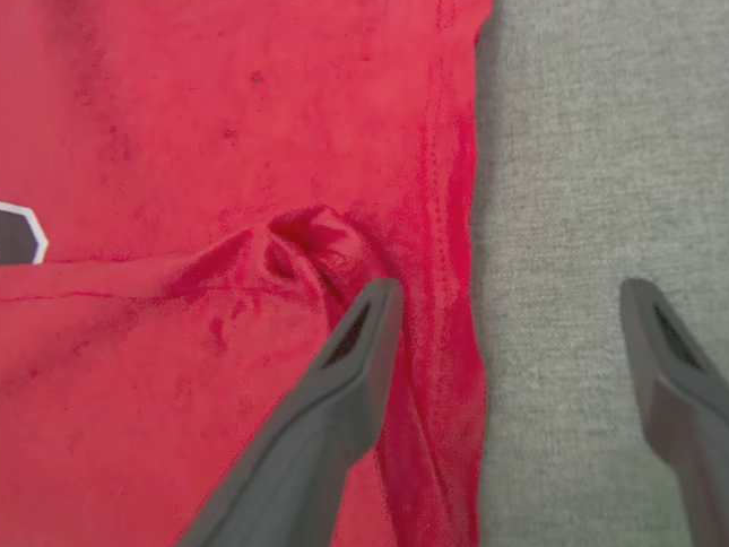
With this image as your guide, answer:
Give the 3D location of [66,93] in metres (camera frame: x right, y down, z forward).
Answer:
(-0.099, -0.062, 0.214)

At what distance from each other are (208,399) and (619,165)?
0.118 metres

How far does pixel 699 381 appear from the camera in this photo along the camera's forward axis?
71 mm

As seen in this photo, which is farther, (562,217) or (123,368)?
(123,368)

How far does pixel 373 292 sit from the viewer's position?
0.102 meters

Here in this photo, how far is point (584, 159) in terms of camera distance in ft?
0.419

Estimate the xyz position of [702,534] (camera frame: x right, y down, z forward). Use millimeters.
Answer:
(42, 33, 62)

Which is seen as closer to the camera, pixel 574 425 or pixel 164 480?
pixel 574 425

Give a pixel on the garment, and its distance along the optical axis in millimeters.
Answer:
(122, 87), 203 millimeters

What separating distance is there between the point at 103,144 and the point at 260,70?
0.186ft

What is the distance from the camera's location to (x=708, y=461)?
0.204 feet

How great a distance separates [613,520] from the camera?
0.352 ft

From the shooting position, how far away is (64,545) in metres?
0.164

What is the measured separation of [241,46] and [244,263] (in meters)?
0.078

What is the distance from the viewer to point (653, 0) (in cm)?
13.3

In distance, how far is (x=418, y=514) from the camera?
12.2 cm

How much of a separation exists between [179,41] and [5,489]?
14.3cm

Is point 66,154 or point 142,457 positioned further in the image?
point 66,154
